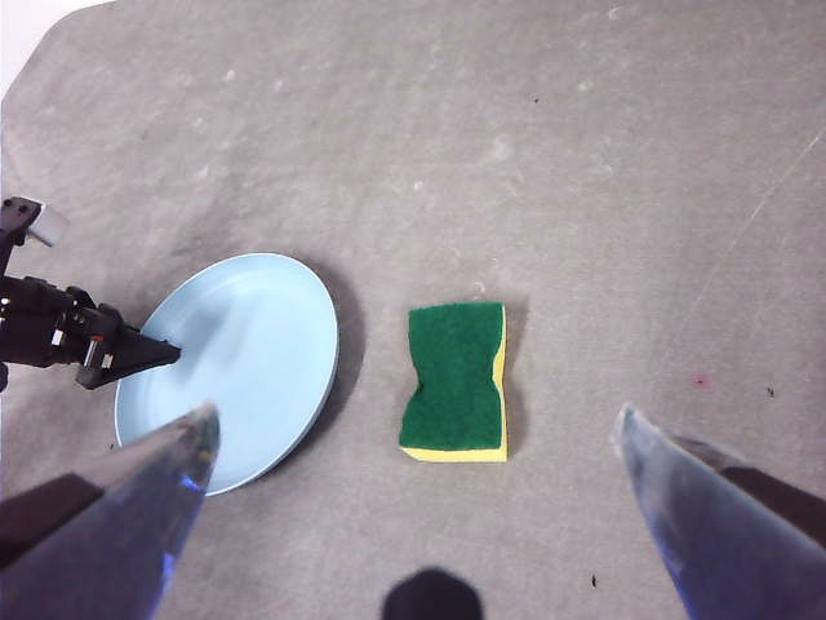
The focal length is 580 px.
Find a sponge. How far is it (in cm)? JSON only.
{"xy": [454, 423], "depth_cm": 35.7}
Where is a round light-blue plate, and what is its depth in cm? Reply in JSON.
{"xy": [251, 322], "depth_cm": 48.7}
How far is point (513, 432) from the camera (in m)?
0.378
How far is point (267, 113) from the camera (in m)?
0.614
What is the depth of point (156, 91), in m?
0.706
